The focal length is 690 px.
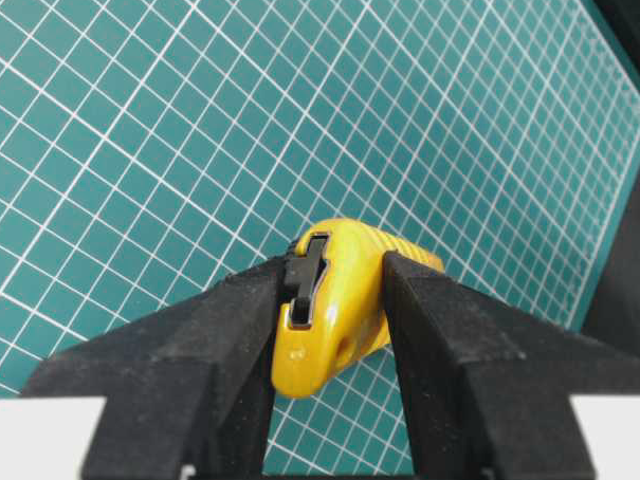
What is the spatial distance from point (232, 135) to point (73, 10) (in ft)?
0.170

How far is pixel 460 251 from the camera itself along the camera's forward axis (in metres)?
0.253

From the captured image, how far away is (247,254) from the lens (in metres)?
0.202

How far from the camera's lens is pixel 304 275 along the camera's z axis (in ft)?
0.441

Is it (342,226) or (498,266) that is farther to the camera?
(498,266)

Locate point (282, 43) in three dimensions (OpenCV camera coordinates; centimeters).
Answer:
(-1.1, -5.8, 20.4)

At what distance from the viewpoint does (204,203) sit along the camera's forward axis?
19.3 cm

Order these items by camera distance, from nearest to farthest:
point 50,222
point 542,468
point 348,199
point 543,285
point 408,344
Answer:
point 542,468 < point 408,344 < point 50,222 < point 348,199 < point 543,285

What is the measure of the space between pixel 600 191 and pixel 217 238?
18.7 centimetres

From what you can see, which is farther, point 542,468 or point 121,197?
point 121,197

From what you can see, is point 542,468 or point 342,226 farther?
point 342,226

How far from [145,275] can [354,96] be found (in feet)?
0.288

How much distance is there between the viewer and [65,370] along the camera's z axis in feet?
0.257

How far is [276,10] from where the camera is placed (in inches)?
7.93

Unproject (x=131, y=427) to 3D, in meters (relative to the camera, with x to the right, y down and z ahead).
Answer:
(-0.018, 0.018, 0.065)

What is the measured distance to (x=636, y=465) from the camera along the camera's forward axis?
0.260ft

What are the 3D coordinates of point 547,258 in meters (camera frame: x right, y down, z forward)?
(0.094, 0.008, 0.284)

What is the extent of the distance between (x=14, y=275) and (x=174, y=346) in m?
0.096

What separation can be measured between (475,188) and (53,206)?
151 millimetres

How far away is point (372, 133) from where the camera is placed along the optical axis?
0.740ft

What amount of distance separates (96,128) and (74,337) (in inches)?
2.11

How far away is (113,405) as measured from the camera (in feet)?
0.228

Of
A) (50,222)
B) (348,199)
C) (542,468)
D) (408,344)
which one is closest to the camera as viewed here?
(542,468)
